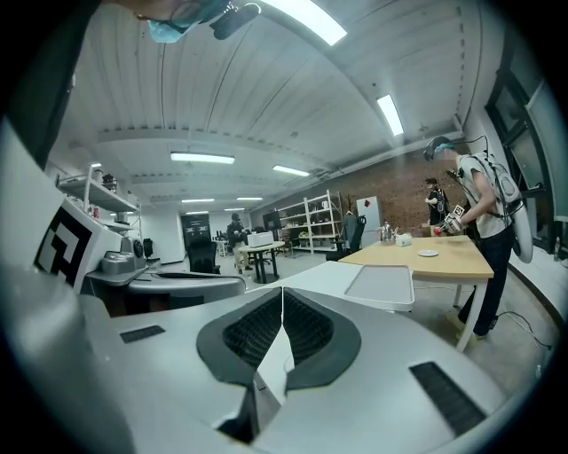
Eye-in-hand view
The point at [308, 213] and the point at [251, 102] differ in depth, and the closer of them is the point at [251, 102].
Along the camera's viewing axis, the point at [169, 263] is 5.0 meters out.
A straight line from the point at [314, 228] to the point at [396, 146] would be 3.7 meters long.
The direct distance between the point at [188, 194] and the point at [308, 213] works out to 4.7 meters.
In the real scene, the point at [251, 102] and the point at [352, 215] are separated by 3.3 meters, point to point.
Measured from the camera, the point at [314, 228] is 5.0 meters away.
